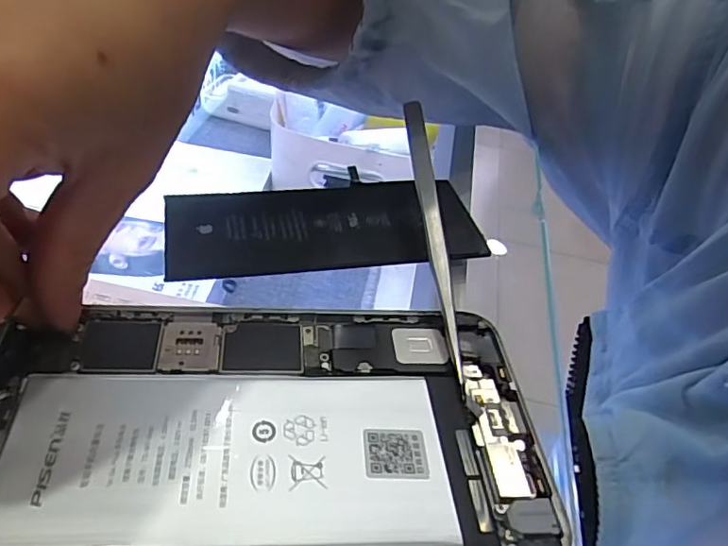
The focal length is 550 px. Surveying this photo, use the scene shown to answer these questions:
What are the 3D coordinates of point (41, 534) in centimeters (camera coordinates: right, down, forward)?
(-7.1, 5.7, 11.6)

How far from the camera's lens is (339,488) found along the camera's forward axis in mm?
135

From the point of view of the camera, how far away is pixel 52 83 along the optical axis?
0.320ft

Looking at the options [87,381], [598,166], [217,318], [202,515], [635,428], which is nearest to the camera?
[202,515]

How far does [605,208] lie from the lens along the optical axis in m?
0.283

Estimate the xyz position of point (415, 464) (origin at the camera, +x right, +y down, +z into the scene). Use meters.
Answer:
(0.013, 0.049, 0.143)

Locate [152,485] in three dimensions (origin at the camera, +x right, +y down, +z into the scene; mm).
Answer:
(-50, 51, 128)

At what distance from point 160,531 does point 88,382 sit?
1.87 inches

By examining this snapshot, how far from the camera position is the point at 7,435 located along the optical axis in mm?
133

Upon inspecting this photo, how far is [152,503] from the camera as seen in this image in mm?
125

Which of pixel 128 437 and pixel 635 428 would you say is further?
pixel 635 428

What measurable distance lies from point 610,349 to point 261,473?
0.565 feet

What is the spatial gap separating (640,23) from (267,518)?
23.5 cm

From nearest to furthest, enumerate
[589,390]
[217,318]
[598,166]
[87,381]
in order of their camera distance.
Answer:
[87,381]
[217,318]
[589,390]
[598,166]

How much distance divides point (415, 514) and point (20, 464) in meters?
0.096

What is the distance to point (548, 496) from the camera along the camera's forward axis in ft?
0.460

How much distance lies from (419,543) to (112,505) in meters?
0.071

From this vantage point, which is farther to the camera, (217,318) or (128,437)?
(217,318)

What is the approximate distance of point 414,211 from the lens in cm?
22.4

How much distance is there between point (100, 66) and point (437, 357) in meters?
0.119

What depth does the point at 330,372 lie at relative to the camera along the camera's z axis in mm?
161

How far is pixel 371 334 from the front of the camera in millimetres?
173

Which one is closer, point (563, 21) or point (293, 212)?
point (293, 212)
